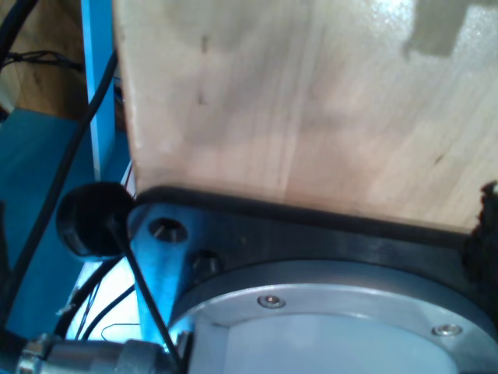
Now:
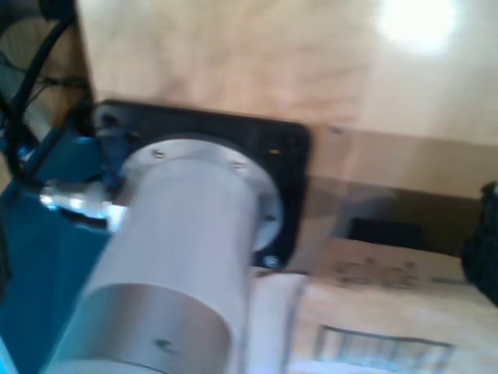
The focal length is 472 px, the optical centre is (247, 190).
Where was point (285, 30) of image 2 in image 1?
out of view
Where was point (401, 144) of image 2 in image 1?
out of view
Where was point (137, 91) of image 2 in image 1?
[234, 175]
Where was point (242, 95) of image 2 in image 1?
out of view
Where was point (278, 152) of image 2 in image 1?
out of view
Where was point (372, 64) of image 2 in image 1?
out of view
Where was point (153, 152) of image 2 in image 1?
[257, 298]
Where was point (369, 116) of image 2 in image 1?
out of view
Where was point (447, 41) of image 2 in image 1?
out of view
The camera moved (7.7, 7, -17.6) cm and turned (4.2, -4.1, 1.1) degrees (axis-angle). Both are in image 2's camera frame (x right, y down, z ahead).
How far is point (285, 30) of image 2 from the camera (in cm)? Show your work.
Same point in image 1: out of view, so can't triangulate
Estimated depth ≈ 26.7 cm
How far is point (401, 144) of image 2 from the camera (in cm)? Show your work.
Same point in image 1: out of view, so can't triangulate
Estimated depth ≈ 30.6 cm
